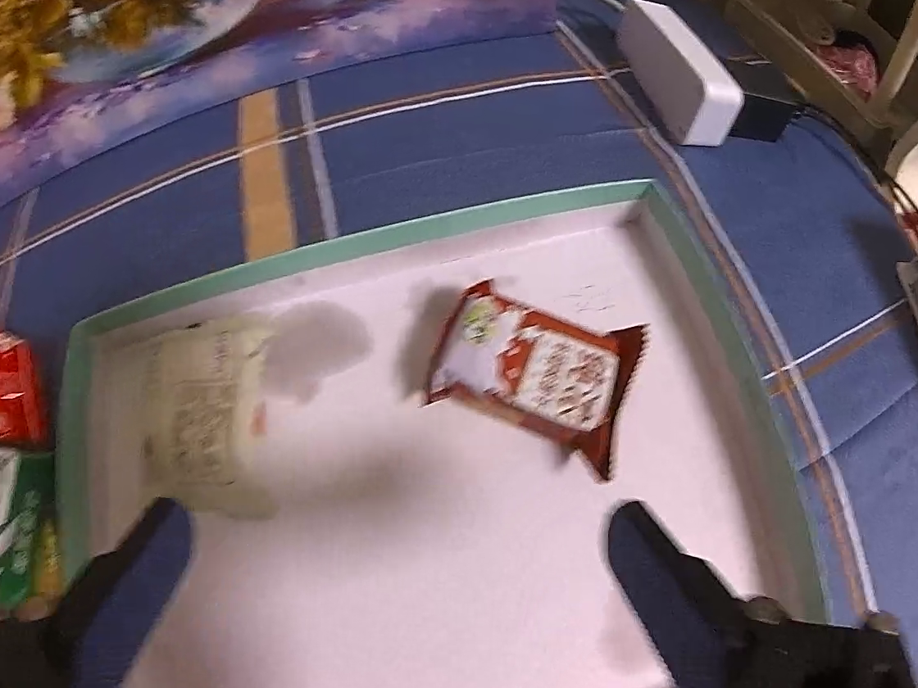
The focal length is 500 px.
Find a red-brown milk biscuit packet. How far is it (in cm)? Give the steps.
Position in the image: (519, 363)
Edge pixels: (437, 347), (621, 402)
Size in pixels = √((621 - 437)² + (402 - 347)²) = 192 px
Physical size ≈ 7.3 cm
Depth = focal length × physical size / size in pixels = 500 × 7.3 / 192 = 19.0 cm
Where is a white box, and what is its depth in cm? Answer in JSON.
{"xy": [697, 100], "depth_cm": 22.1}
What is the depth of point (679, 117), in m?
0.244
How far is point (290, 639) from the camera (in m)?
0.174
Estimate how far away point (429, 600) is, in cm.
17.5
